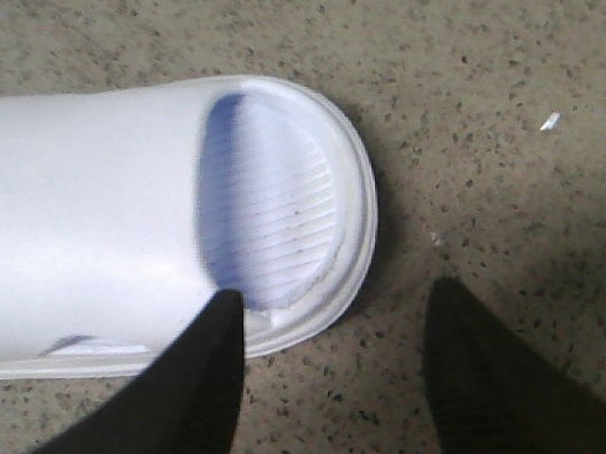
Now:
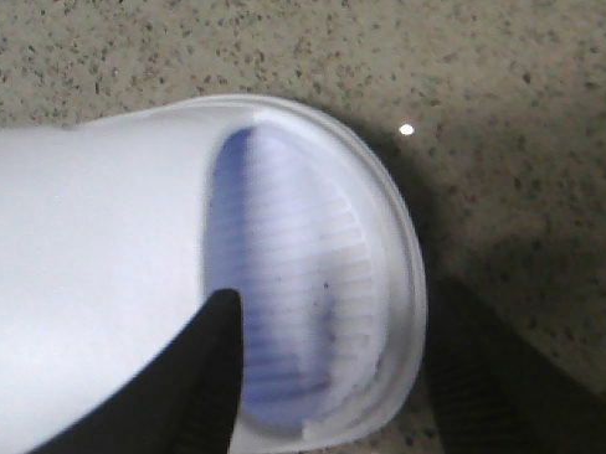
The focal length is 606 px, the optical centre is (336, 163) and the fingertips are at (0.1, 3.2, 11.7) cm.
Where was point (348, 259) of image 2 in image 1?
[315, 189]
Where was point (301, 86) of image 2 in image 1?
[282, 73]
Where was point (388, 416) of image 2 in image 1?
[343, 306]
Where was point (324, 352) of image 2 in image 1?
[292, 260]
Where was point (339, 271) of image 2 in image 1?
[307, 200]
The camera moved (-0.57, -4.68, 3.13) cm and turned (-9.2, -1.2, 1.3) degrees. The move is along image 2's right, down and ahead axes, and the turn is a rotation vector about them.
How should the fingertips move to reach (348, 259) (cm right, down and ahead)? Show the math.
Match in image 1: (315, 189)
Lens distortion: small
Corrected for the turn = (315, 189) rotated by (9.2, 1.2, -1.3) degrees = (327, 92)
Shift in y = 92 - 259 = -167 px
Pixels from centre = 92 - 163 = -71 px
Depth = (focal length * move down - pixels from centre * move ahead) / shift = (606 * (-4.68) - (-71) * 3.13) / (-167) = (-2836.08 - (-222.23)) / (-167) = -2613.85 / (-167) = 15.7 cm
Right of the camera = (x - centre x) * depth / focal length = (348 - 336) * 15.7 / 606 = 0.3 cm
Down from the camera = (y - centre y) * depth / focal length = (259 - 163) * 15.7 / 606 = 2.5 cm
Offset = (right, down, depth) - fingertips = (0.3, 2.5, 15.7) - (0.1, 3.2, 11.7) = (0.2, -0.7, 4.0) cm
Would closing now pinch that exact spot? no
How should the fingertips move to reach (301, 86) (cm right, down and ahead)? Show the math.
Match in image 1: (282, 73)
Lens distortion: small
Corrected for the turn = (282, 73) rotated by (9.2, 1.2, -1.3) degrees = (290, -28)
Shift in y = -28 - 86 = -114 px
Pixels from centre = -28 - 163 = -191 px
Depth = (focal length * move down - pixels from centre * move ahead) / shift = (606 * (-4.68) - (-191) * 3.13) / (-114) = (-2836.08 - (-597.83)) / (-114) = -2238.25 / (-114) = 19.6 cm
Right of the camera = (x - centre x) * depth / focal length = (301 - 336) * 19.6 / 606 = -1.1 cm
Down from the camera = (y - centre y) * depth / focal length = (86 - 163) * 19.6 / 606 = -2.5 cm
Offset = (right, down, depth) - fingertips = (-1.1, -2.5, 19.6) - (0.1, 3.2, 11.7) = (-1.2, -5.7, 7.9) cm
Would closing now pinch that exact spot? no
